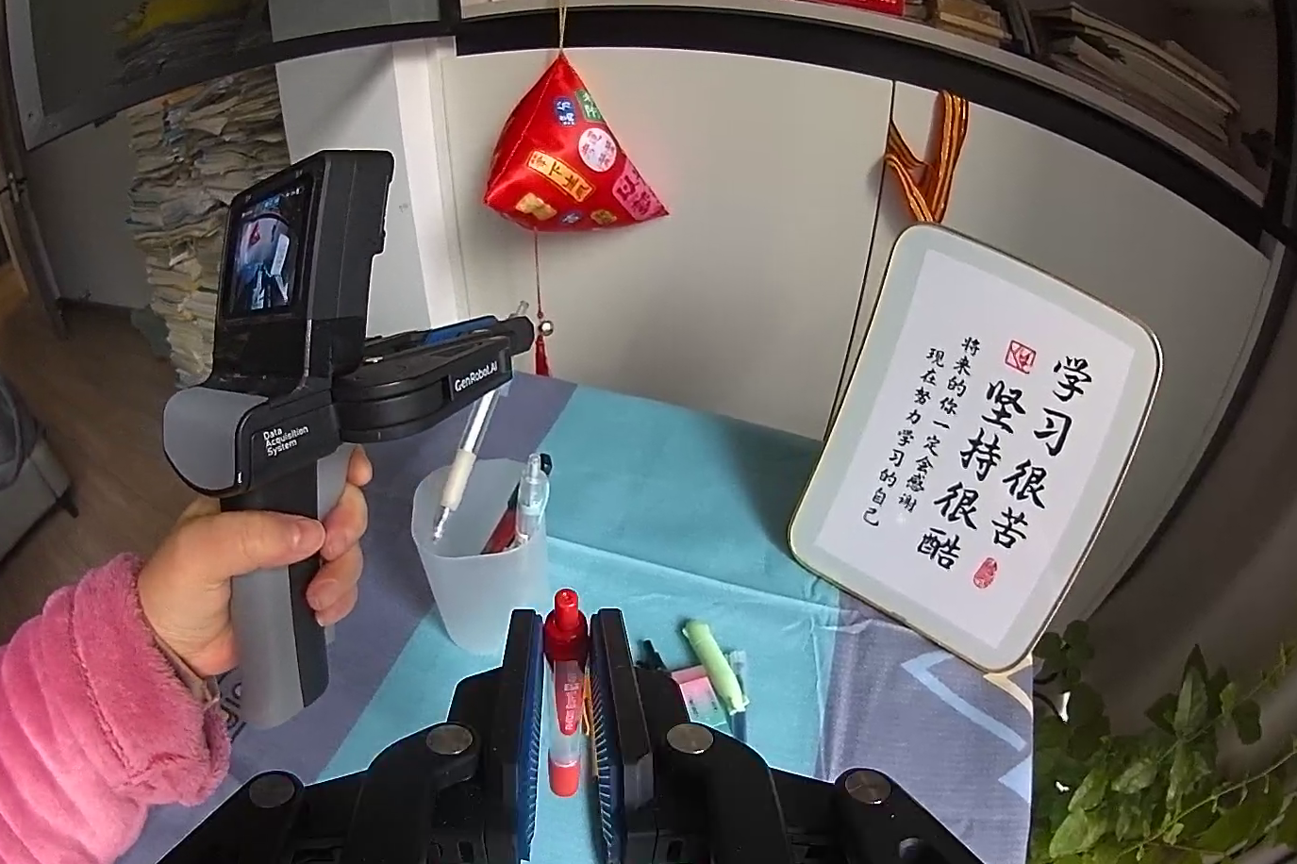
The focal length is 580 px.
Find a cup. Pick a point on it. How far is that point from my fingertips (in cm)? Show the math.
Where the fingertips would meet: pixel (568, 636), depth: about 12.9 cm
Cup: pixel (476, 591), depth: about 29.5 cm
Ahead = object depth - fingertip depth = 29.5 - 12.9 = 16.6 cm
Right of the fingertips: about -4.6 cm
Down from the fingertips: about 2.3 cm
Straight-line distance = sqrt(ahead^2 + right^2 + down^2) = sqrt(16.6^2 + (-4.6)^2 + 2.3^2) = 17.4 cm
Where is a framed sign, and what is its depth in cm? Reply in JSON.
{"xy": [995, 405], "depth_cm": 27.6}
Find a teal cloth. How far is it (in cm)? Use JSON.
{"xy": [671, 506], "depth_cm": 42.5}
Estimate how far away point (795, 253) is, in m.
0.566
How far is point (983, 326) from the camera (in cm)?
27.3
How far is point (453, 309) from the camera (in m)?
0.821
